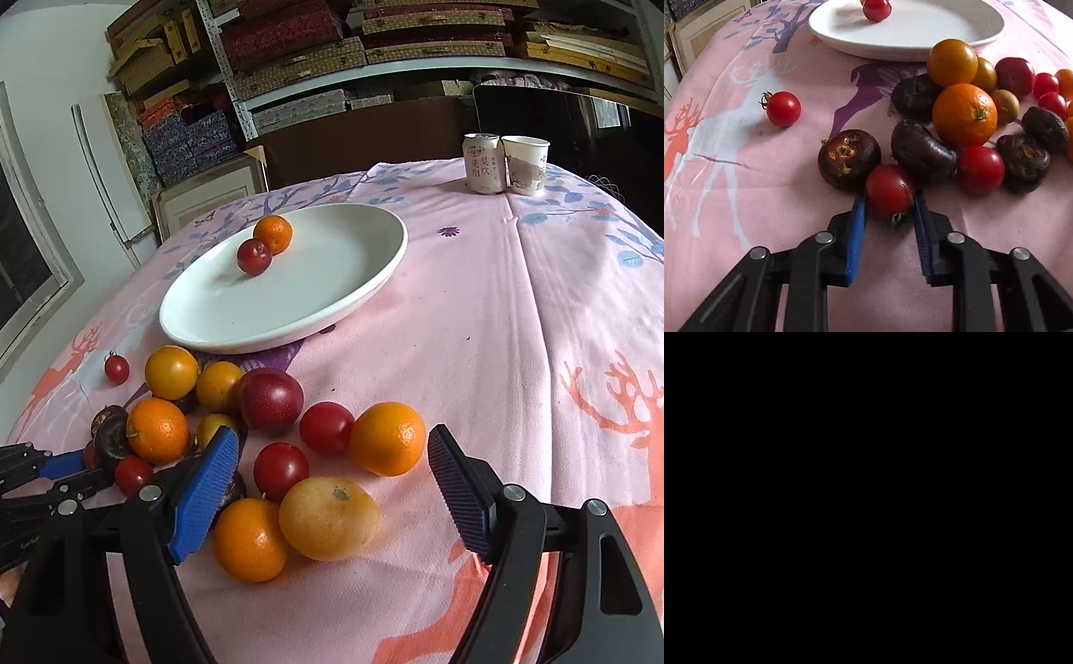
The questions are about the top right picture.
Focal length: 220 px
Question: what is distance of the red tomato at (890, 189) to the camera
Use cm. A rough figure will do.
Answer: I'd estimate 11 centimetres.

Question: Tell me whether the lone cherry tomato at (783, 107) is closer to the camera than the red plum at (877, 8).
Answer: yes

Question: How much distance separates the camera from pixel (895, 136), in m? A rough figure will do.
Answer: It's about 0.12 metres away.

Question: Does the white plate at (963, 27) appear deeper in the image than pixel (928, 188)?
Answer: yes

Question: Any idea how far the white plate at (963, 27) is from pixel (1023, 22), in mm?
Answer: It's about 165 millimetres.

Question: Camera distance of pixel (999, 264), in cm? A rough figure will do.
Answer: That's 7 centimetres.

